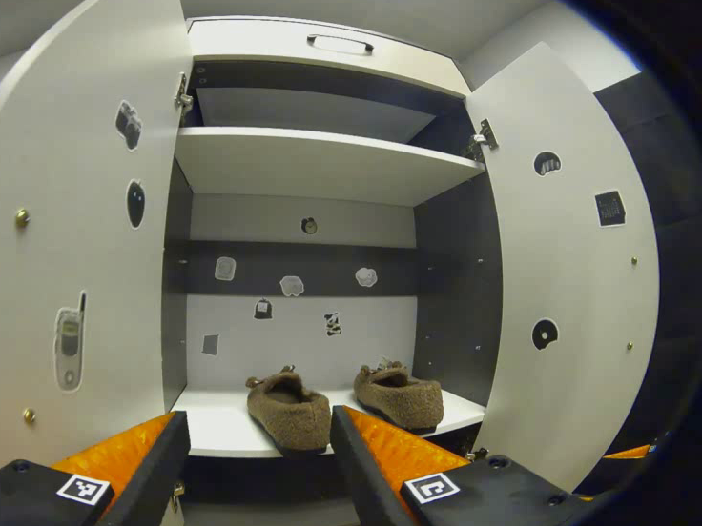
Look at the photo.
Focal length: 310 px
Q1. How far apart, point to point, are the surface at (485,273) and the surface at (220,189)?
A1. The real-world distance between the surface at (485,273) and the surface at (220,189) is approximately 52 cm.

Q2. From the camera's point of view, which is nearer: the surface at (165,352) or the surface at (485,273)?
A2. Measured from the camera, the closer of the surface at (165,352) and the surface at (485,273) is the surface at (165,352).

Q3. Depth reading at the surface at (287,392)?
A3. The surface at (287,392) sits 41 cm from the camera.

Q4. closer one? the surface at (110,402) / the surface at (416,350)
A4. Comparing how far the surface at (110,402) and the surface at (416,350) are from the camera, the nearer is the surface at (110,402).

